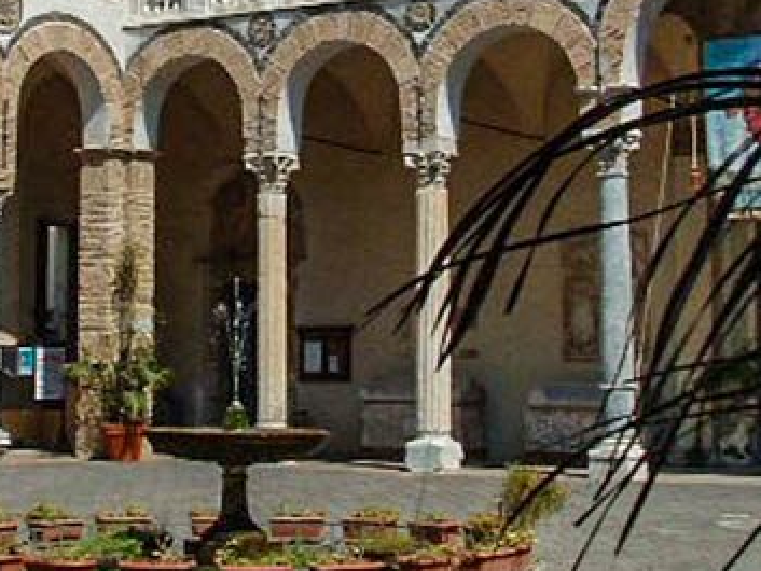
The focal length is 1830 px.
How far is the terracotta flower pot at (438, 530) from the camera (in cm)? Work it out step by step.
Endpoints: (409, 531), (462, 532)
Real size ≈ 34.8 cm
Size in pixels = √((462 − 409)² + (532 − 531)²) = 53 px
Depth = focal length × real size ÷ size in pixels = 1830 × 34.8 ÷ 53 = 1201.6 cm
